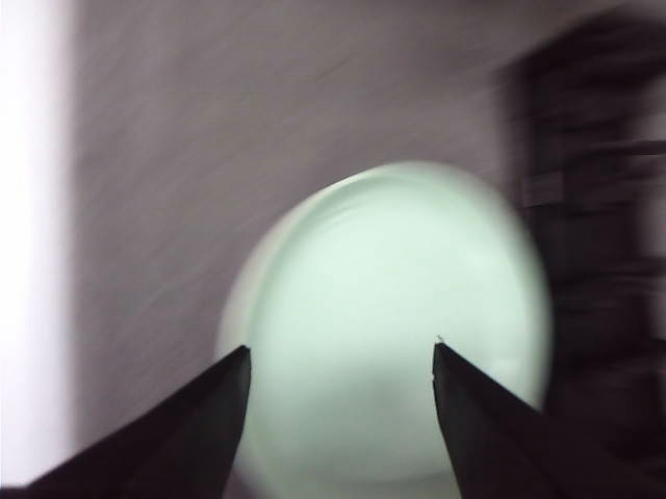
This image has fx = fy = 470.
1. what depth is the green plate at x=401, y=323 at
28.8 cm
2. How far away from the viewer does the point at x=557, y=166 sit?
32.8 cm
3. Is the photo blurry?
Yes, the photo is blurry.
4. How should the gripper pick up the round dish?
Grip it gently by the rim and keep it level while lifting.
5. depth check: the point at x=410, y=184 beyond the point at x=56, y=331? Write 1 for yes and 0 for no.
1
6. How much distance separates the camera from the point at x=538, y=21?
33.7 cm
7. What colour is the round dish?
Pale mint green
